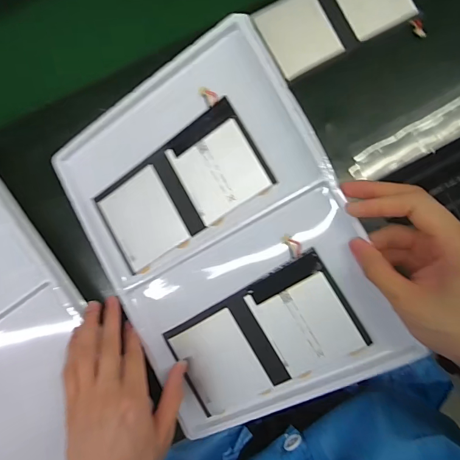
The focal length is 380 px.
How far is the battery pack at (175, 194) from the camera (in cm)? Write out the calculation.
Endpoints: (112, 236), (251, 139)
Actual span ≈ 16.2 cm
Apparent span = √((251 - 112)² + (236 - 139)²) = 169 px
Depth = focal length · actual span / apparent span = 380 · 16.2 / 169 = 36.4 cm
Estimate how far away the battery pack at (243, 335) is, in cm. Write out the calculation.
Endpoints: (188, 384), (343, 295)
Actual span ≈ 16.2 cm
Apparent span = √((343 - 188)² + (384 - 295)²) = 179 px
Depth = focal length · actual span / apparent span = 380 · 16.2 / 179 = 34.4 cm
